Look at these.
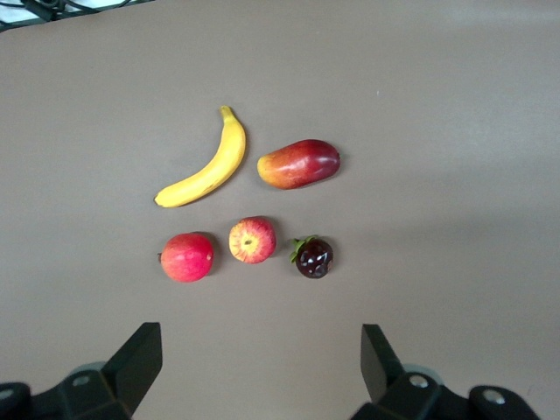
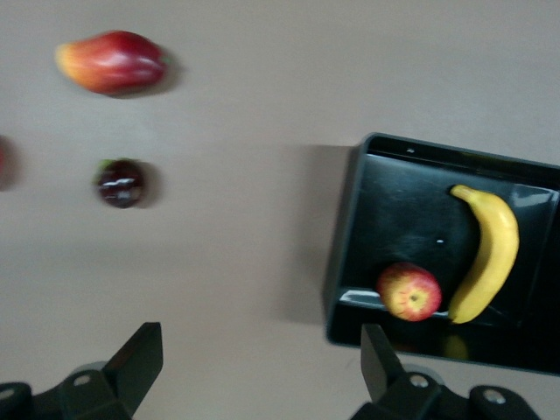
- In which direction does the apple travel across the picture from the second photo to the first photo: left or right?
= left
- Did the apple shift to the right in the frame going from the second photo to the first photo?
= no
